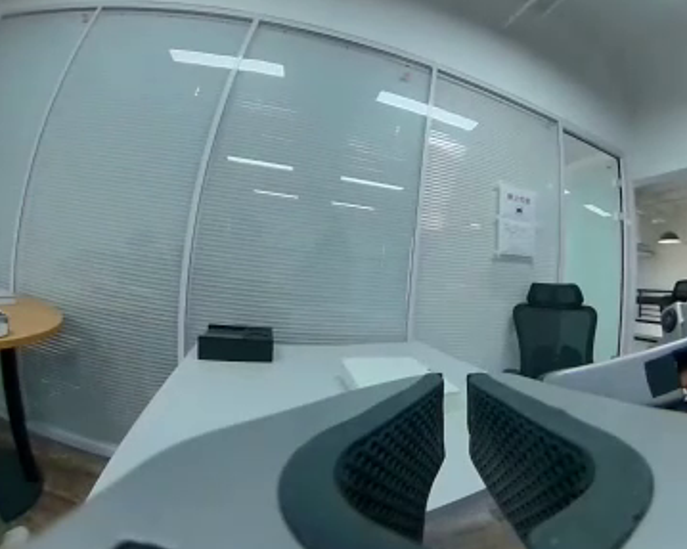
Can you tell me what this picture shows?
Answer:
A gripper with two dark, textured fingers reaches over a white table in an office, with glass partition walls and blinds behind it.
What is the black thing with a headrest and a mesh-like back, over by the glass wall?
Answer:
An office chair.
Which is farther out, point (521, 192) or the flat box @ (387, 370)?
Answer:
Point (521, 192)
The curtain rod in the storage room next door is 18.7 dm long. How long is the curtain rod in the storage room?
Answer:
The curtain rod is 18.7 dm long.
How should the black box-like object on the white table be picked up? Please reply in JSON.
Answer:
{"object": "black box-like object", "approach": "move in slowly with the fingers open", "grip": "hold it gently by two opposite sides", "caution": "keep it level in case it is open or holds something"}
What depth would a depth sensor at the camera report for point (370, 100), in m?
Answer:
1.37 m
